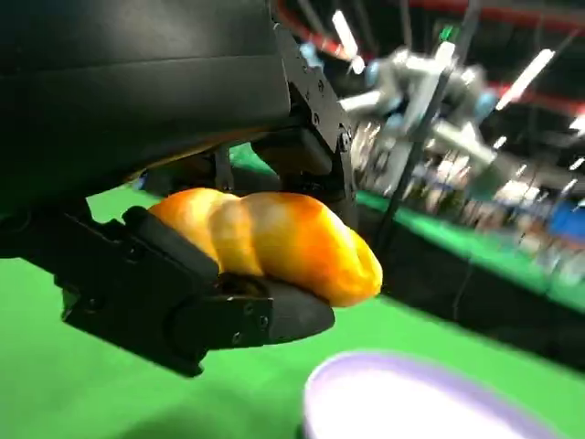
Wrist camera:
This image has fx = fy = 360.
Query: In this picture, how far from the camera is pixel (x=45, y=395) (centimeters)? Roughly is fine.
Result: 18cm.
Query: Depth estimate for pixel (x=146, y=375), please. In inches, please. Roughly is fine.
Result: 9in.
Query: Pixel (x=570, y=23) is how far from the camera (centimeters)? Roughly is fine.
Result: 393cm.
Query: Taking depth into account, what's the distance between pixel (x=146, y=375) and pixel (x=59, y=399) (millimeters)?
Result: 48mm.
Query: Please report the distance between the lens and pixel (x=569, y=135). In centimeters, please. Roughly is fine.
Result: 504cm.
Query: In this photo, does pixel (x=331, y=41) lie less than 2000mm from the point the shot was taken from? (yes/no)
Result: No.
